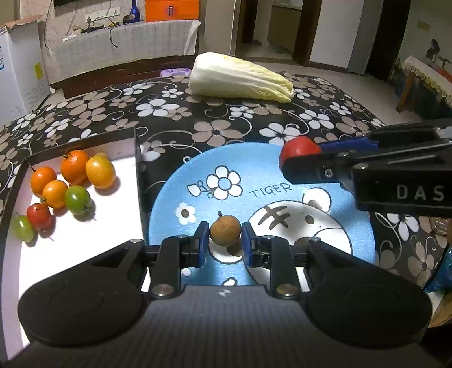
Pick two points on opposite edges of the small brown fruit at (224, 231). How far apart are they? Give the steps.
Real size ≈ 2.5 cm
Edges: (218, 245), (233, 216)
Size in pixels = √((233 − 218)² + (245 − 216)²) = 33 px
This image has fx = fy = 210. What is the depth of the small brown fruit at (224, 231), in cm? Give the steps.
Depth = focal length × real size / size in pixels = 210 × 2.5 / 33 = 15.9 cm
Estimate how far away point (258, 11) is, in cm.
254.1
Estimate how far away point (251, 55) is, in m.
2.299
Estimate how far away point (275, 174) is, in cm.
24.0
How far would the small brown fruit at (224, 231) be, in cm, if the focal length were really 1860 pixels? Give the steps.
Depth = focal length × real size / size in pixels = 1860 × 2.5 / 33 = 140.9 cm
